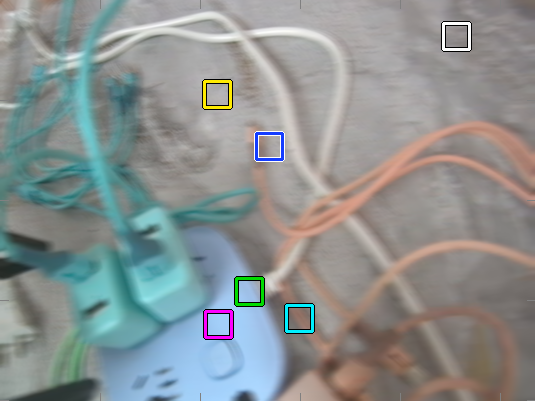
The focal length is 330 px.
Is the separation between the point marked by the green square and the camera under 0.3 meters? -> yes
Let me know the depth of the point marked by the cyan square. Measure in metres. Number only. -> 0.189
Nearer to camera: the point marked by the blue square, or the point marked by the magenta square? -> point marked by the magenta square
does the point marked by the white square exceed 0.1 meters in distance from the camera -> yes
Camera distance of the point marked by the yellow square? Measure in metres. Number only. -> 0.267
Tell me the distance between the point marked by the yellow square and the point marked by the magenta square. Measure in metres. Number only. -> 0.171
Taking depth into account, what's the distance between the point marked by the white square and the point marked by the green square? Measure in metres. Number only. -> 0.198
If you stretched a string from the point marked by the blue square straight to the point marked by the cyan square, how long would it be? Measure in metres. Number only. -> 0.110
